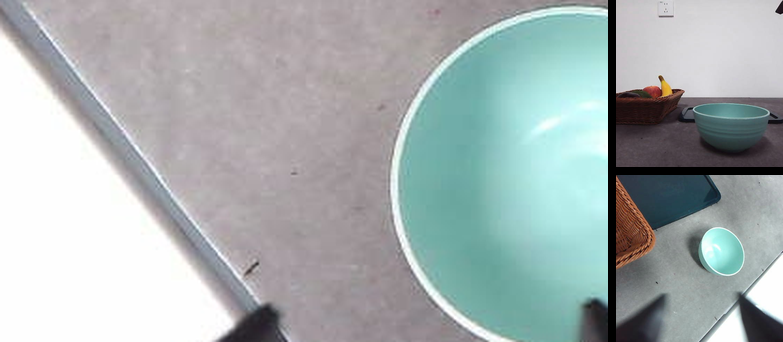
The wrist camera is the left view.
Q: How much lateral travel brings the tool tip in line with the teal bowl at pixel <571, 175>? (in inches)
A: About 2.2 inches to the right.
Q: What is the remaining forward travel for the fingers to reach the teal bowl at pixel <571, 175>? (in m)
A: That'd be 0.195 meters.
